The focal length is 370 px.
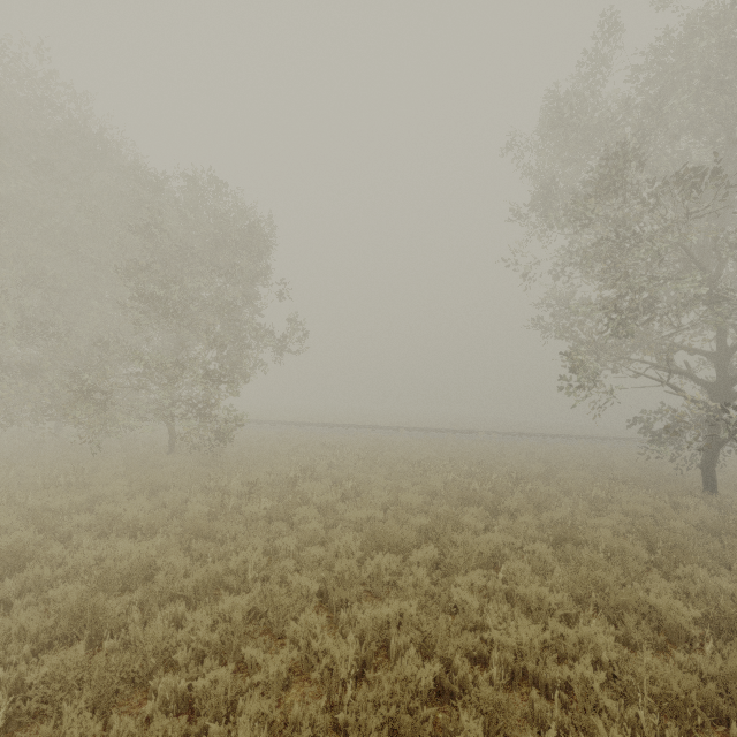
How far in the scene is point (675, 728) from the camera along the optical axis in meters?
3.74

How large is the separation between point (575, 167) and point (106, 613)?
21.3 meters

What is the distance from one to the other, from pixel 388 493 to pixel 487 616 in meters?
6.32

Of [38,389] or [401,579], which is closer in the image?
[401,579]

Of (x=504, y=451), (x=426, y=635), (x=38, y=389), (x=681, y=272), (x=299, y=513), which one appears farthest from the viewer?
(x=504, y=451)

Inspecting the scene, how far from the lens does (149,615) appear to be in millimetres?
5422

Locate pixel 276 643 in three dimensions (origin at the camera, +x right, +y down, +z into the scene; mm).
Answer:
(-1256, 3767, 5055)

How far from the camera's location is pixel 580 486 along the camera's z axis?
13.3 meters

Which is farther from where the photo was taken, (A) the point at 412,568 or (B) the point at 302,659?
(A) the point at 412,568

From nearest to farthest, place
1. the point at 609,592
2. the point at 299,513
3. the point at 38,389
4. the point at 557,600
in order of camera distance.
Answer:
the point at 557,600 → the point at 609,592 → the point at 299,513 → the point at 38,389

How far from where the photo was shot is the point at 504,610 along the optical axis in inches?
217

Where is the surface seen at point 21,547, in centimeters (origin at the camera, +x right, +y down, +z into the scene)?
(-562, 290, 596)

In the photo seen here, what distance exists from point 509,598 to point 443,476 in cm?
815

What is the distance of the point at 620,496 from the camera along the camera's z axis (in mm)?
12305

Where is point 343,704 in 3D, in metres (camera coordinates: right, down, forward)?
(-0.26, 3.53, 3.88)

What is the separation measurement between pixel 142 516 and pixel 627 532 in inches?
461

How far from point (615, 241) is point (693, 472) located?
567 inches

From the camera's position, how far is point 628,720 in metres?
3.80

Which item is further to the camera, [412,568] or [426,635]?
[412,568]

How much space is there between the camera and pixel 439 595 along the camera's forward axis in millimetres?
6270

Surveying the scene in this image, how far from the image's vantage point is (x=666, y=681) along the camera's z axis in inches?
170

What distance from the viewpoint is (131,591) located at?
6105 millimetres

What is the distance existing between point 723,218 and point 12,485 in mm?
24759
